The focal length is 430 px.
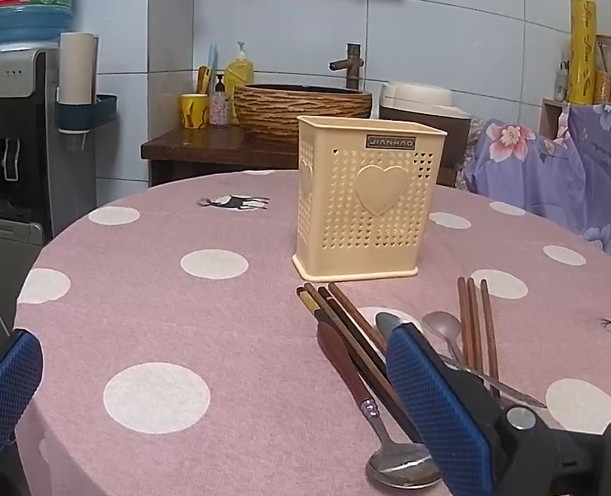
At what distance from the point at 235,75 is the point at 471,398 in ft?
4.479

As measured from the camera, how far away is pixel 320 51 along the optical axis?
1.326 metres

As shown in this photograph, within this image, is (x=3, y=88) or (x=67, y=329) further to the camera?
(x=3, y=88)

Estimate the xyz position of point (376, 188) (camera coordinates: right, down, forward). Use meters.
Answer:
(0.069, -0.055, 0.404)

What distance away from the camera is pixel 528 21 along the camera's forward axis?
1245 mm

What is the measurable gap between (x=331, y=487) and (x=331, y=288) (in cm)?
22.2

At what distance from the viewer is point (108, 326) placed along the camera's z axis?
1.048 ft

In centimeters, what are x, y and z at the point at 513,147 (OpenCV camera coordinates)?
(53.1, -23.2, 96.3)

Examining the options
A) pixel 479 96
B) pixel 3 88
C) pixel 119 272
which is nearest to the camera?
pixel 119 272

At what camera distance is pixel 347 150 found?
380 mm

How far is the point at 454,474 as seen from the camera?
79 millimetres

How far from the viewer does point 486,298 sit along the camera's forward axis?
41.6cm

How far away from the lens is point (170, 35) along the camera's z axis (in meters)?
1.093

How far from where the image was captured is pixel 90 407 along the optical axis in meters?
0.237

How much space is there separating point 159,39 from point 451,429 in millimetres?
1195

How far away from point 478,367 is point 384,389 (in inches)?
3.40

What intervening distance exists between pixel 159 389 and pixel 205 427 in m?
0.046

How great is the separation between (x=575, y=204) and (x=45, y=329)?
1.210 metres

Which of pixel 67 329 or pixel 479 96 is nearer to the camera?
pixel 67 329

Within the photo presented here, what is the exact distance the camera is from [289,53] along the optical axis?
4.361 feet

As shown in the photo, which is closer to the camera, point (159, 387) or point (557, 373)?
point (159, 387)

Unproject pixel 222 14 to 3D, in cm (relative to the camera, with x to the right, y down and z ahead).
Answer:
(-25.3, -78.8, 127.6)

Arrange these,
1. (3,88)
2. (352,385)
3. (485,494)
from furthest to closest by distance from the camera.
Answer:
1. (3,88)
2. (352,385)
3. (485,494)
